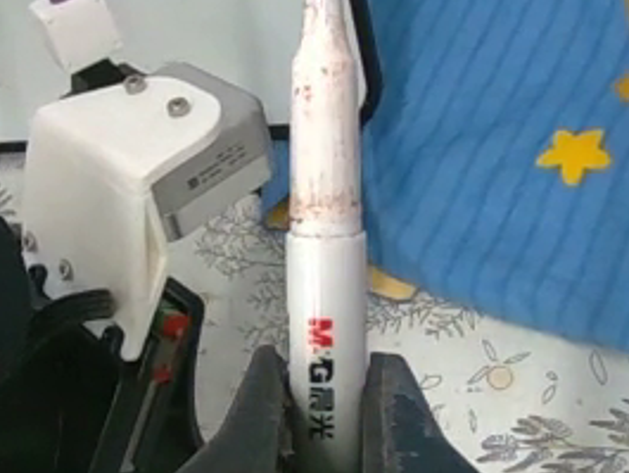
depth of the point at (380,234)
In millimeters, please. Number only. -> 391
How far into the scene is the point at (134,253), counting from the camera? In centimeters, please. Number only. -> 26.1
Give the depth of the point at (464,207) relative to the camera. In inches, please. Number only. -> 15.1
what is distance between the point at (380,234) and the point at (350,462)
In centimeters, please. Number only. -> 29.3
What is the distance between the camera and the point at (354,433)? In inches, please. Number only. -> 4.3
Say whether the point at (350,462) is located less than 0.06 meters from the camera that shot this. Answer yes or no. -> No.
